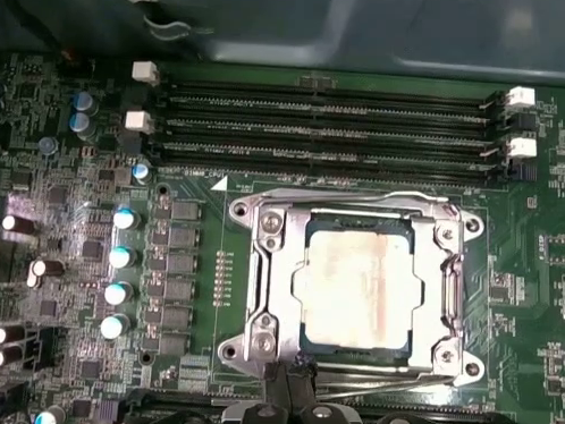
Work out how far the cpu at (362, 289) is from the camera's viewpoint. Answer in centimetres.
Depth: 17.4 centimetres.

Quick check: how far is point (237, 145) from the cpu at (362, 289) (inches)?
Just about 3.0 inches.

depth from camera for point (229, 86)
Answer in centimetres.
About 18.7 centimetres from the camera.

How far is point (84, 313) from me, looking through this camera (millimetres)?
It's roughly 174 millimetres from the lens.

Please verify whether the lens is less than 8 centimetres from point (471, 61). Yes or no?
No.

